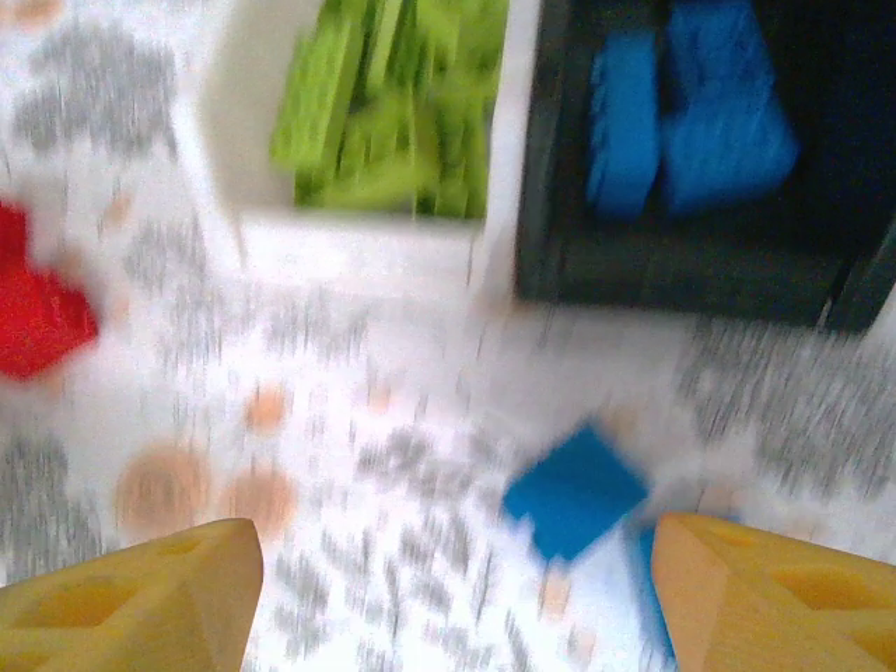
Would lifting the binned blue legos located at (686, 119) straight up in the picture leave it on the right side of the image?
yes

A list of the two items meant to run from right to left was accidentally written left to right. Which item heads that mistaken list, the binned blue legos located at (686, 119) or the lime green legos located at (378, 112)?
the lime green legos

